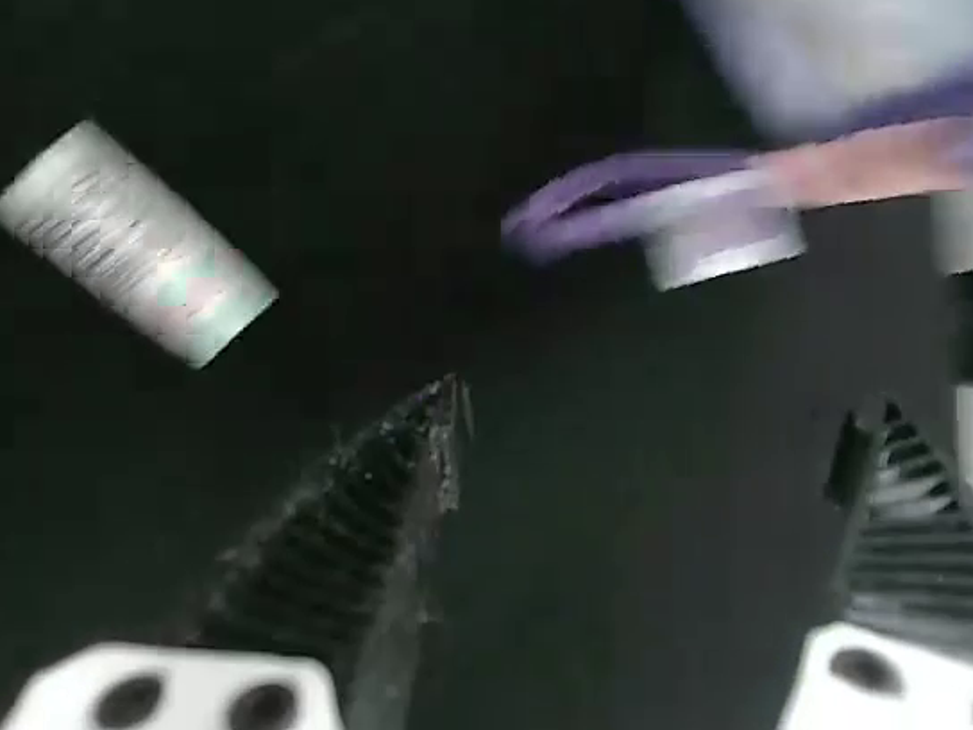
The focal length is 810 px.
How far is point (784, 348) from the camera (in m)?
0.369
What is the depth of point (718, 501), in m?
0.339
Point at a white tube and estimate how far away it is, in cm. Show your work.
Location: (135, 244)
Edge pixels: (95, 297), (179, 197)
Span in pixels = sqrt((179 - 95)^2 + (297 - 197)^2) = 131 px
Physical span: about 3.4 cm
Distance = focal length * physical span / span in pixels = 810 * 3.4 / 131 = 21.0 cm
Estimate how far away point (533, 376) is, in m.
0.288
